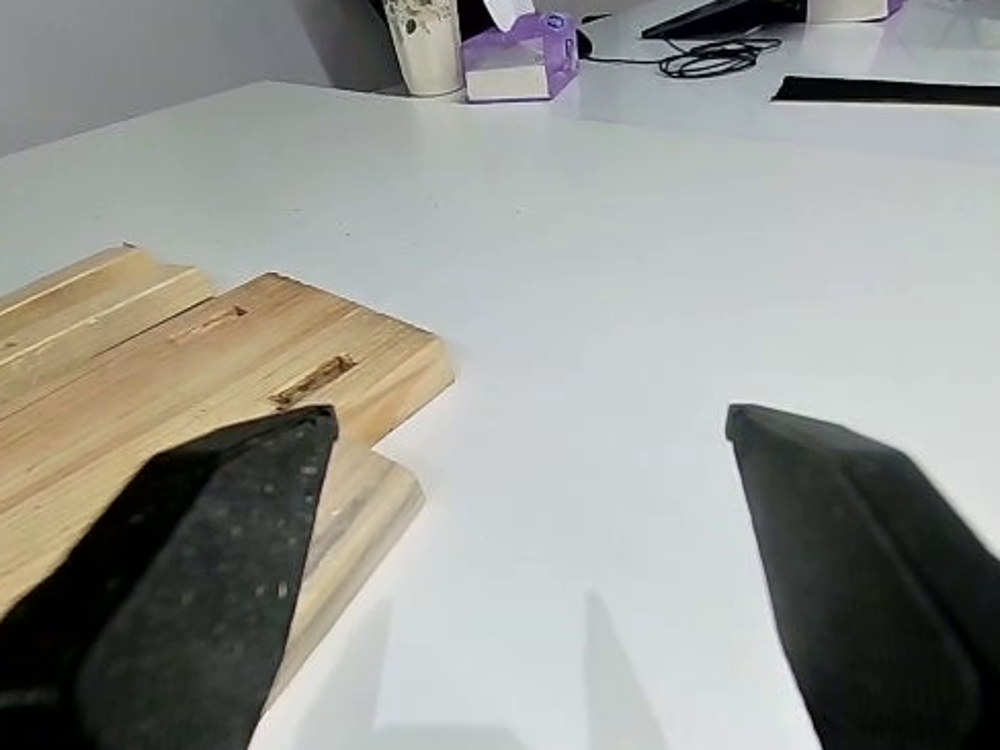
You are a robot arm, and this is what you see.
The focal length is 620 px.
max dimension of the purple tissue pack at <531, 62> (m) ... 0.12
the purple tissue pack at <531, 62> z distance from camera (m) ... 0.63
